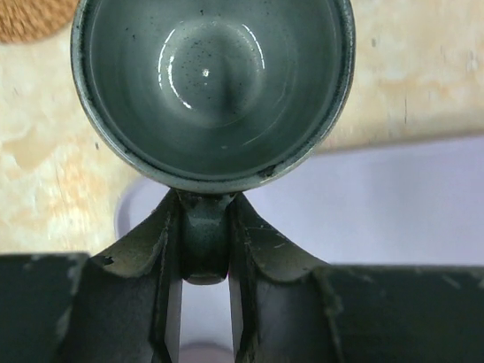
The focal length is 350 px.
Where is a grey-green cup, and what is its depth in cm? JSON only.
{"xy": [213, 43], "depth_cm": 11.6}
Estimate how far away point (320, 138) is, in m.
0.095
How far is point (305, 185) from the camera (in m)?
0.247
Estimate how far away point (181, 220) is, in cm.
10.8
